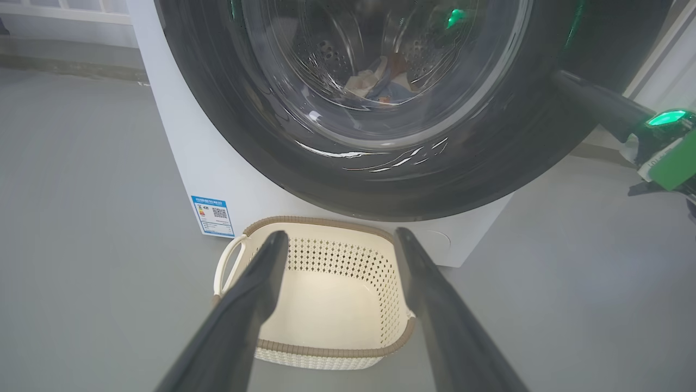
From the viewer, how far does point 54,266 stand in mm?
460

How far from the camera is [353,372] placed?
418mm

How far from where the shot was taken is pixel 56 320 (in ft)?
1.334

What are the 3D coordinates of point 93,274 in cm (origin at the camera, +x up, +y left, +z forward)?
(-15.4, 46.4, 46.5)

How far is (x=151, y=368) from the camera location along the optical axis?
1.264ft

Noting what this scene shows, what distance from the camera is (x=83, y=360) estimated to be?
1.240ft

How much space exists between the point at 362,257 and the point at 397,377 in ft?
0.638

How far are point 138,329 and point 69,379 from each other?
103 mm

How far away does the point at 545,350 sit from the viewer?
47.2 centimetres

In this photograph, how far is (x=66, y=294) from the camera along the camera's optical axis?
436 mm

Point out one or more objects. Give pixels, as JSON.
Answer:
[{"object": "clothes", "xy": [381, 81]}, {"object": "blue energy sticker", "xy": [213, 215]}, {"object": "washing machine", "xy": [217, 163]}]

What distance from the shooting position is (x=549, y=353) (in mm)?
467

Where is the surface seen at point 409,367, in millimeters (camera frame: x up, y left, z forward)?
(-291, -101, 430)
